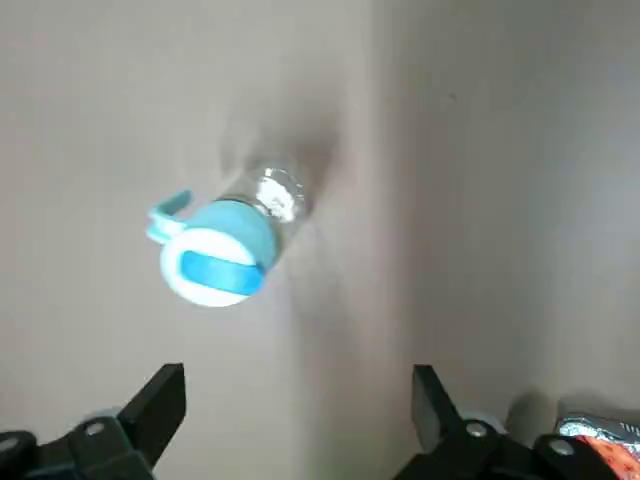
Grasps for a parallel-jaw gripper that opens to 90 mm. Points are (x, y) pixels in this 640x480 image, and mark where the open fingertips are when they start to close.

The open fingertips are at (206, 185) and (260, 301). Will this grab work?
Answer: Yes

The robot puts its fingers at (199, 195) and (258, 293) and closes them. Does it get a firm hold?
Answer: Yes

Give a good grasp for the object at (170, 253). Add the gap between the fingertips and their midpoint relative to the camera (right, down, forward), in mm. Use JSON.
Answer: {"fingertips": [[178, 207], [272, 290]], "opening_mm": 86, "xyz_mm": [-66, 3, 268]}

